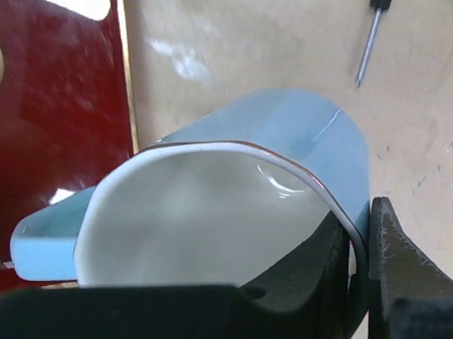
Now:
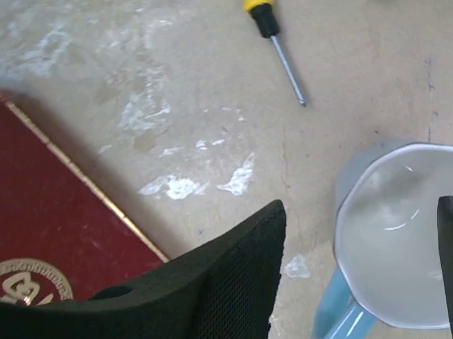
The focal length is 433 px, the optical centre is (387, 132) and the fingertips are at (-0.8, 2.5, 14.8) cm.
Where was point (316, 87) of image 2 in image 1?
[373, 77]
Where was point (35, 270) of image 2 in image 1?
out of view
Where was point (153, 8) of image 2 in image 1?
out of view
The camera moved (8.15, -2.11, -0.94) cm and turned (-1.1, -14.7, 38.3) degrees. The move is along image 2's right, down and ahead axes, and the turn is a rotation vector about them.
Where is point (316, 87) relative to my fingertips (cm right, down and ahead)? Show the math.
In image 1: (373, 77)
Lens distortion: small
With the camera's turn undone = (373, 77) rotated by (1.1, 14.7, -38.3) degrees = (443, 53)
Parallax in x = 443 - 316 = 127 px
Pixels from centre = 443 - 387 = 56 px
Depth = (focal length × move right - pixels from centre × move ahead) / parallax = (433 × 8.15 - 56 × (-0.94)) / 127 = (3528.95 - (-52.64)) / 127 = 3581.59 / 127 = 28.2 cm
Right of the camera = (x - centre x) × depth / focal length = (316 - 387) × 28.2 / 433 = -4.6 cm
Down from the camera = (y - centre y) × depth / focal length = (87 - 132) × 28.2 / 433 = -2.9 cm
From the fingertips = (right, down, depth) - fingertips = (-4.6, -2.9, 28.2) - (-0.8, 2.5, 14.8) = (-3.8, -5.4, 13.4) cm
Between the fingers? no
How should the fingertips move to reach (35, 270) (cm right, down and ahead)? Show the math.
In image 1: out of view, so can't triangulate
Estimated depth ≈ 25.8 cm
Right of the camera ≈ -21.3 cm
Down from the camera ≈ 8.3 cm
From the fingertips = (right, down, depth) - fingertips = (-21.3, 8.3, 25.8) - (-0.8, 2.5, 14.8) = (-20.5, 5.8, 11.0) cm
Between the fingers? no
